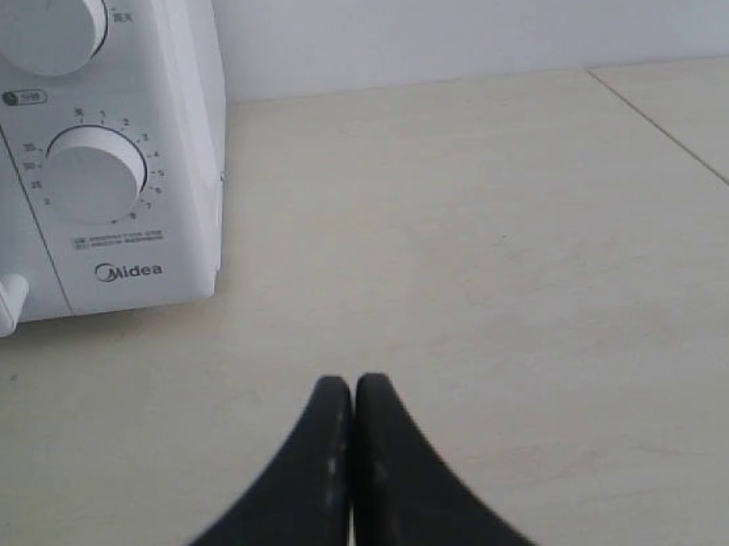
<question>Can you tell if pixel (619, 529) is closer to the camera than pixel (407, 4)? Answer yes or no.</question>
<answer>yes</answer>
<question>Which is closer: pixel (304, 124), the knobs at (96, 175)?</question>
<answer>the knobs at (96, 175)</answer>
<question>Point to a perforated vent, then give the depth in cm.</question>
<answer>I don't see a perforated vent.</answer>
